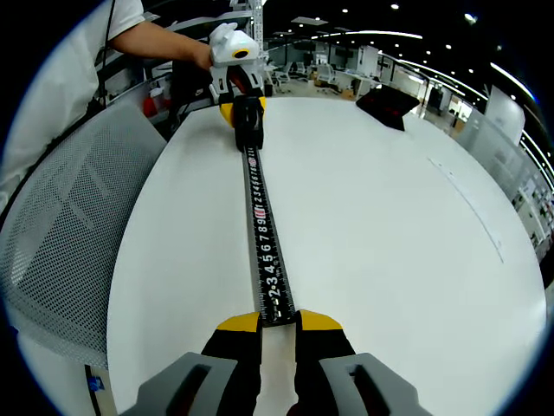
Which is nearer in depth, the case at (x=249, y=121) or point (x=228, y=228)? Looks like point (x=228, y=228).
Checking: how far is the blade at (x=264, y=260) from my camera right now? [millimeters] 149 mm from the camera.
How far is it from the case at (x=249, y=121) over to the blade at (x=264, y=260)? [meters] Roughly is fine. Around 0.21 m, point to point.
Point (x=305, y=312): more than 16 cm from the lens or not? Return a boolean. false
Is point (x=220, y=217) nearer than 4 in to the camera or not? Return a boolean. false
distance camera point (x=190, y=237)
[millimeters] The camera is 169 mm from point (x=190, y=237).
